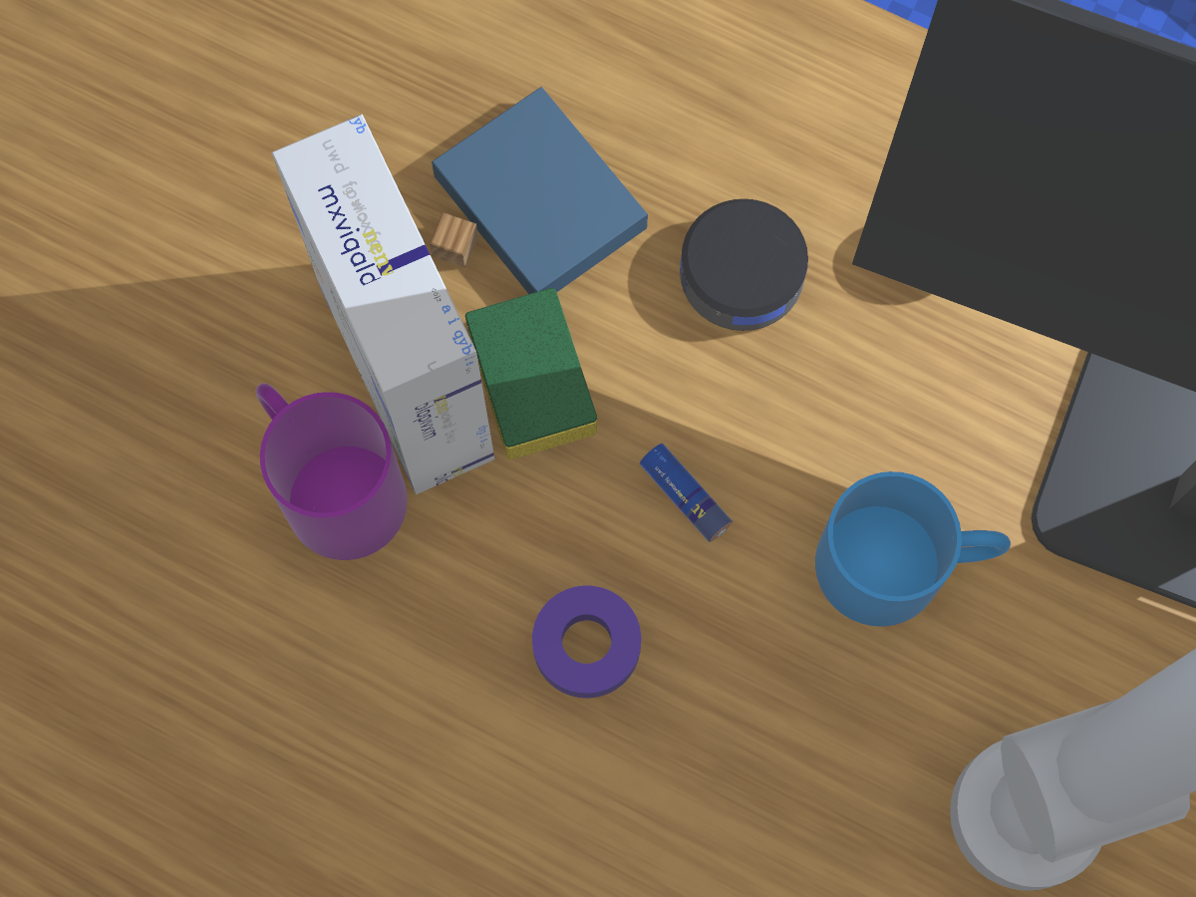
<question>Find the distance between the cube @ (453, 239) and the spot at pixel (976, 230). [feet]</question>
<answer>1.3 ft</answer>
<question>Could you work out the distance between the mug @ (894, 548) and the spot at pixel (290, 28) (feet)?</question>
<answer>1.8 ft</answer>
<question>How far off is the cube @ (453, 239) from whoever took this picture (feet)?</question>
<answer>4.4 ft</answer>
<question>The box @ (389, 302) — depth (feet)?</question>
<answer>3.7 ft</answer>
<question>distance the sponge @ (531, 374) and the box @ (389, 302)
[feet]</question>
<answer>0.6 ft</answer>
